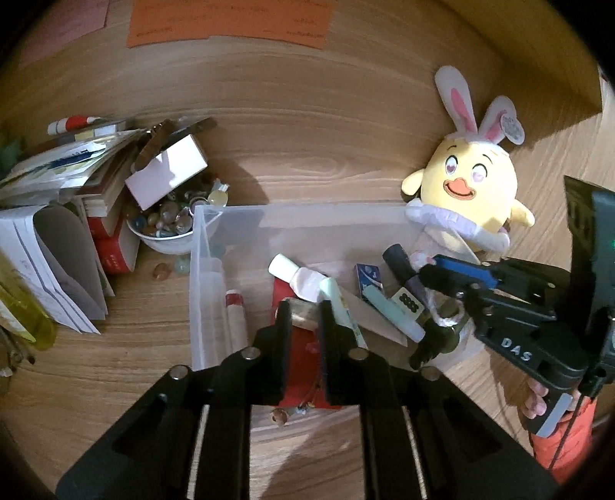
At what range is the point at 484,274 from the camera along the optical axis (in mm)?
140

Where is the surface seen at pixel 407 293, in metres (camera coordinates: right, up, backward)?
(0.102, -0.045, -0.223)

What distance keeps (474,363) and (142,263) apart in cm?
38.1

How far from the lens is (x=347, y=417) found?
148 mm

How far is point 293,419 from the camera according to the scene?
0.141 m

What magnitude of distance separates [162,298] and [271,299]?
0.348ft

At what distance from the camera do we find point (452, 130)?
1.011ft

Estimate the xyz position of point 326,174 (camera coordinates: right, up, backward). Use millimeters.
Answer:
(27, 102, -313)

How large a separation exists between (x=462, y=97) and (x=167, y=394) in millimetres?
414

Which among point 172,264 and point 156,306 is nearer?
point 156,306

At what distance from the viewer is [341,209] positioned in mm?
209

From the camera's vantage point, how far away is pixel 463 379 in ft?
0.585

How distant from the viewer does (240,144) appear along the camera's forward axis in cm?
24.4

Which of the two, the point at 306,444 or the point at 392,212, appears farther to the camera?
the point at 392,212

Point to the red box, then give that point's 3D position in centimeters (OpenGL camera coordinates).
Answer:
(299, 369), at (-0.5, -8.0, -14.3)

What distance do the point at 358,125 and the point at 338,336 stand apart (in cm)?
27.1

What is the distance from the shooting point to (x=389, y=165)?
33.5cm

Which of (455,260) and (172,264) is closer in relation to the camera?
(455,260)
